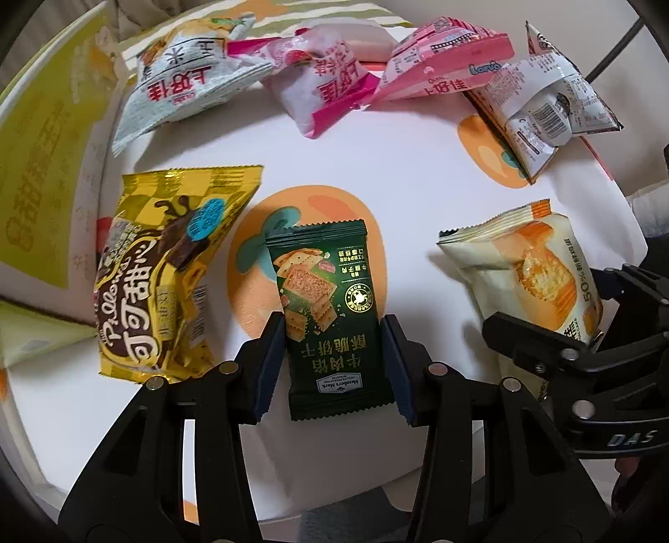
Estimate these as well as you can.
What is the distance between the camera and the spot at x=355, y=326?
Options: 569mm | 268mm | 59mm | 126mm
126mm
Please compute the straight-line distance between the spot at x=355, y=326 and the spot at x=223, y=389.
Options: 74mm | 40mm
74mm
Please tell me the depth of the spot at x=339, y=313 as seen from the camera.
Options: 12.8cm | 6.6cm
12.8cm
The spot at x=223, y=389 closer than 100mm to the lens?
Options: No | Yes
Yes
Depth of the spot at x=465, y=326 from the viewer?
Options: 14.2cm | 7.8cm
14.2cm
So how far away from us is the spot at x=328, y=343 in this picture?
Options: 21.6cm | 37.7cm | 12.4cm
12.4cm
